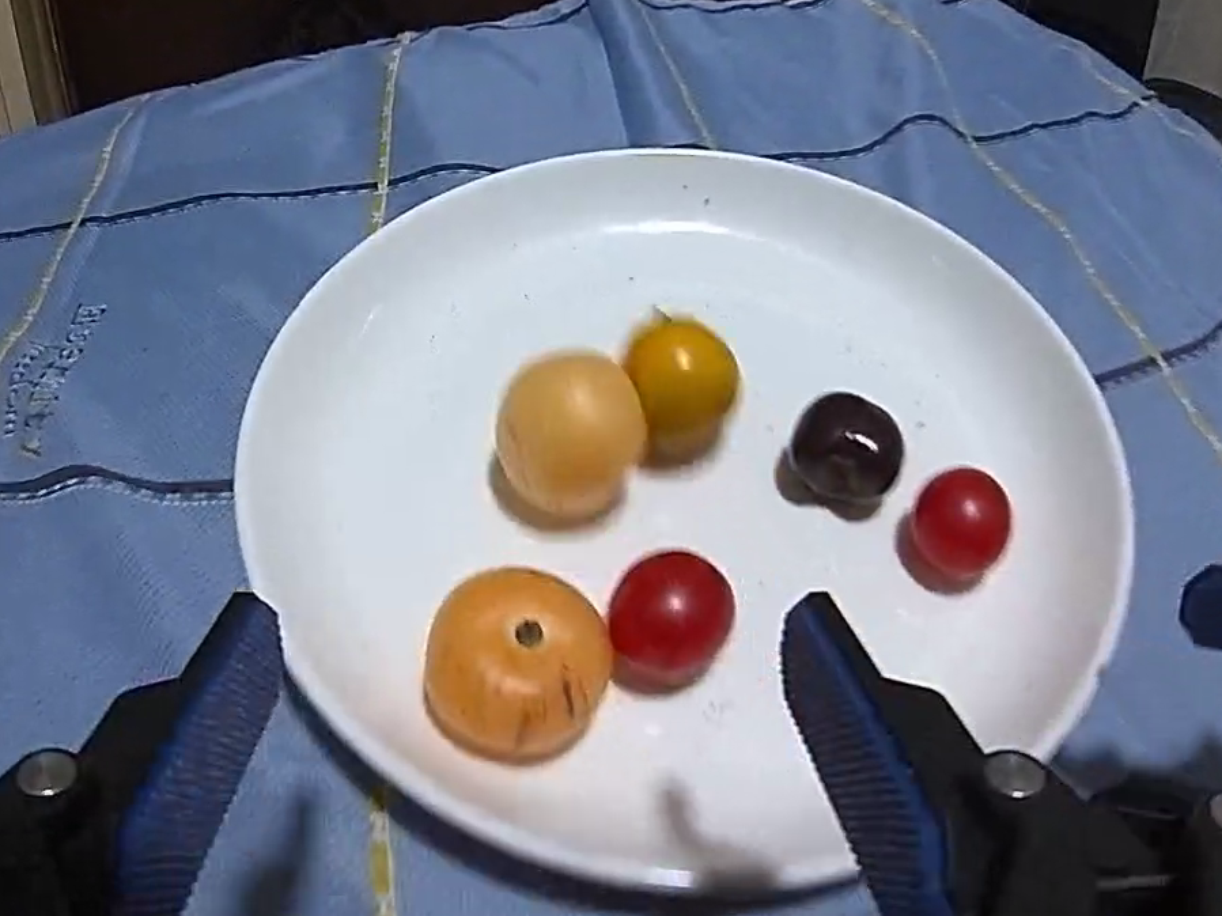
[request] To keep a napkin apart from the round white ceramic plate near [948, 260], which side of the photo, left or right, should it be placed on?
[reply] left
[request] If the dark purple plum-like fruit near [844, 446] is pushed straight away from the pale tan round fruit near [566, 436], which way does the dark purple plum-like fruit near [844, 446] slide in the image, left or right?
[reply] right
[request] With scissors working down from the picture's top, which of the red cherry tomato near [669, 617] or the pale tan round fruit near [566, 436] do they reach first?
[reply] the pale tan round fruit
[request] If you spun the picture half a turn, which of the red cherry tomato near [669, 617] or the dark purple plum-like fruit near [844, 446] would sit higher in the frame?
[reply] the red cherry tomato
